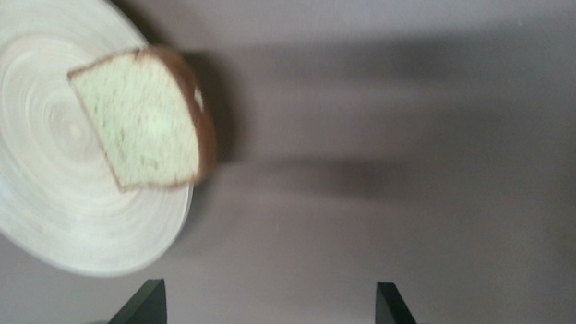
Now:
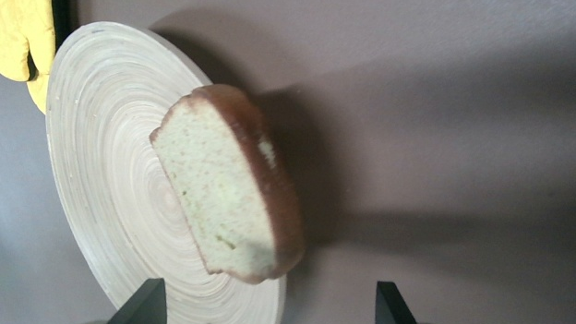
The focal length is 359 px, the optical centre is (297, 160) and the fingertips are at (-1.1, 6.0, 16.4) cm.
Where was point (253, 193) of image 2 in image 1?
[187, 125]
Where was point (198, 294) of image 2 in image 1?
[101, 211]
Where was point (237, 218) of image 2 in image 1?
[167, 143]
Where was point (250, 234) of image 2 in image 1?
[178, 154]
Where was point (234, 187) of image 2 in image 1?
[168, 121]
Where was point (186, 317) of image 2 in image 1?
[87, 233]
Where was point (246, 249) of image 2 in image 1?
[172, 165]
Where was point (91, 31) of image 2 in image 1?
out of view
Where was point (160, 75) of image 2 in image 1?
[84, 20]
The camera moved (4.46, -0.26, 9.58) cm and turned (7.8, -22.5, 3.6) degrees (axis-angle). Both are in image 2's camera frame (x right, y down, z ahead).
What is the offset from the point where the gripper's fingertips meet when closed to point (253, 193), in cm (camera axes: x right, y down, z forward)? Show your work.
Same point in image 1: (187, 125)
Lens distortion: small
With the camera's turn undone = (187, 125) rotated by (-7.8, 22.5, -3.6) degrees = (331, 177)
Disparity in x = 331 - 253 = 78 px
Pixels from centre = 331 - 297 = 34 px
Depth = (focal length · move right - pixels from centre · move ahead) / disparity = (359 · 4.46 - 34 · 9.58) / 78 = (1601.14 - 325.72) / 78 = 1275.42 / 78 = 16.4 cm
Right of the camera = (x - centre x) · depth / focal length = (253 - 297) · 16.4 / 359 = -2.0 cm
Down from the camera = (y - centre y) · depth / focal length = (193 - 160) · 16.4 / 359 = 1.5 cm
Offset = (right, down, depth) - fingertips = (-2.0, 1.5, 16.4) - (-1.1, 6.0, 16.4) = (-0.9, -4.5, 0.0) cm
Would the fingertips close on that exact spot? no
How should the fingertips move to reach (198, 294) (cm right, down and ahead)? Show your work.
Same point in image 1: (101, 211)
Lens distortion: small
With the camera's turn undone = (101, 211) rotated by (-7.8, 22.5, -3.6) degrees = (260, 261)
Disparity in x = 260 - 198 = 62 px
Pixels from centre = 260 - 297 = -37 px
Depth = (focal length · move right - pixels from centre · move ahead) / disparity = (359 · 4.46 - (-37) · 9.58) / 62 = (1601.14 - (-354.46)) / 62 = 1955.6 / 62 = 31.5 cm
Right of the camera ≈ -8.8 cm
Down from the camera ≈ 11.9 cm
Offset = (right, down, depth) - fingertips = (-8.8, 11.9, 31.5) - (-1.1, 6.0, 16.4) = (-7.7, 5.9, 15.1) cm
Would the fingertips close on that exact spot? no
